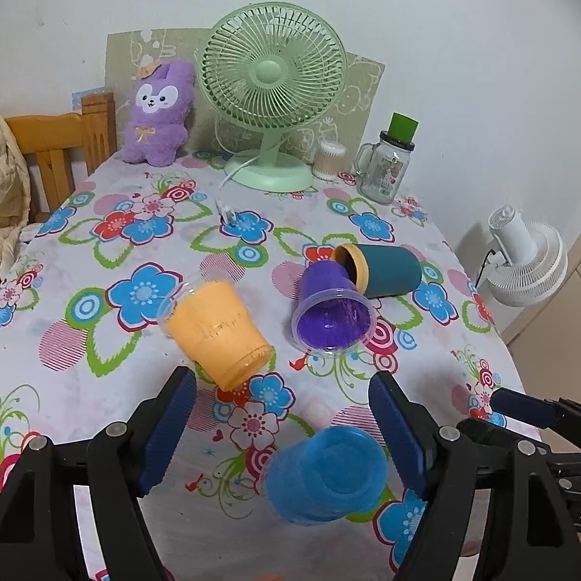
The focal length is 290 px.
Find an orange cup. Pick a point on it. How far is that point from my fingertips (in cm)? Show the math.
Where the fingertips would meet: at (278, 370), depth ≈ 13.1 cm
Orange cup: at (209, 321), depth ≈ 21.2 cm
Ahead = object depth - fingertip depth = 21.2 - 13.1 = 8.1 cm
Right of the fingertips ≈ -5.2 cm
Down from the fingertips ≈ -1.4 cm
Straight-line distance = √(ahead² + right² + down²) = √(8.1² + (-5.2)² + (-1.4)²) = 9.7 cm
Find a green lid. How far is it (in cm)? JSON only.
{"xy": [402, 127], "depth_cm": 44.8}
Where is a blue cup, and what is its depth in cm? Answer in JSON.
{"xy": [328, 476], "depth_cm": 13.4}
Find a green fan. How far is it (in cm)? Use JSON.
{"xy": [272, 60], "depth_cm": 30.0}
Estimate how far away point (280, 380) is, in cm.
25.6
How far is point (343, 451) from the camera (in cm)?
14.5
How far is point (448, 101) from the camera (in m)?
0.499
